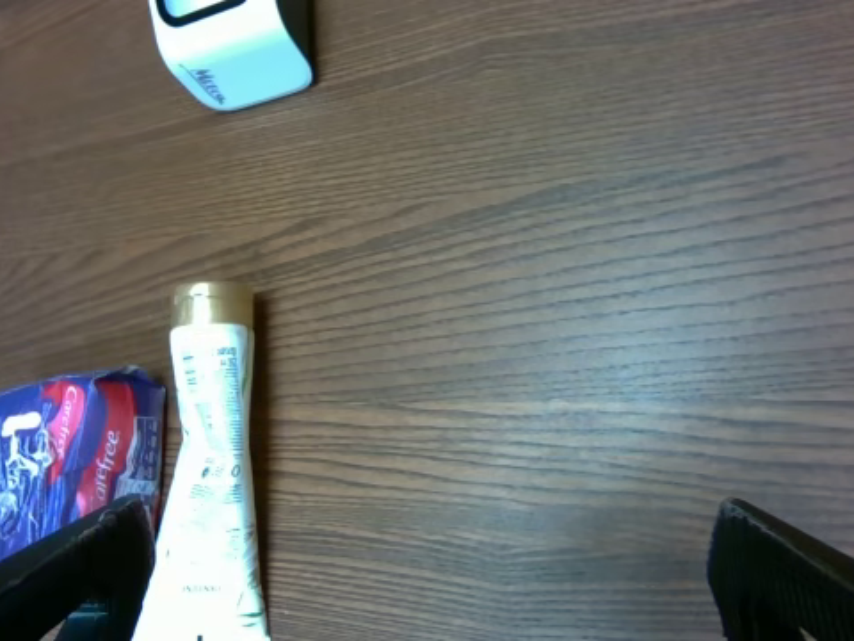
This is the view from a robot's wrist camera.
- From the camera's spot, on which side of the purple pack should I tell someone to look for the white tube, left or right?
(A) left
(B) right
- B
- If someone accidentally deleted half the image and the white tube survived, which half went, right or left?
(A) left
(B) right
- B
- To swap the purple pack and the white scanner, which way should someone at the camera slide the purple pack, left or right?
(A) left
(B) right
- B
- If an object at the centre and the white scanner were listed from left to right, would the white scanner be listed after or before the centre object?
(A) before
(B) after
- A
